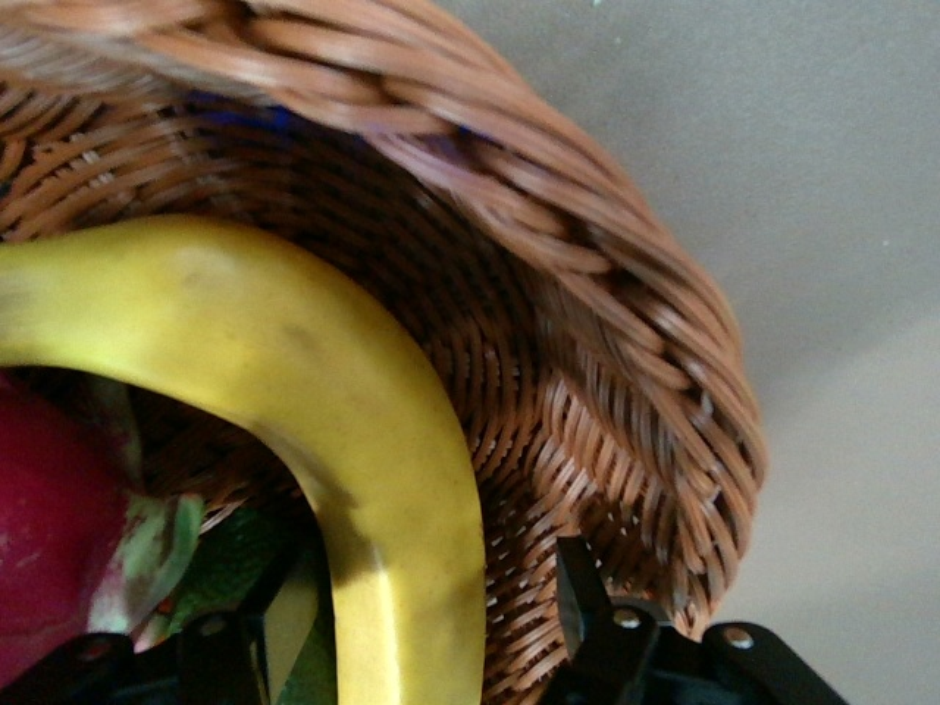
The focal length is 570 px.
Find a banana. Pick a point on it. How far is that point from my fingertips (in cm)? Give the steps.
Where the fingertips would meet: at (436, 562), depth ≈ 16.4 cm
Banana: at (210, 315), depth ≈ 10.5 cm
Forward = object depth − fingertip depth = 10.5 − 16.4 = -5.9 cm
Right of the fingertips ≈ -3.8 cm
Down from the fingertips ≈ -6.7 cm
Total distance = √(forward² + right² + down²) = √((-5.9)² + (-3.8)² + (-6.7)²) = 9.7 cm
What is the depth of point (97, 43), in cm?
6.6
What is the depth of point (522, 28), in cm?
11.4
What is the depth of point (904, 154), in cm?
12.6
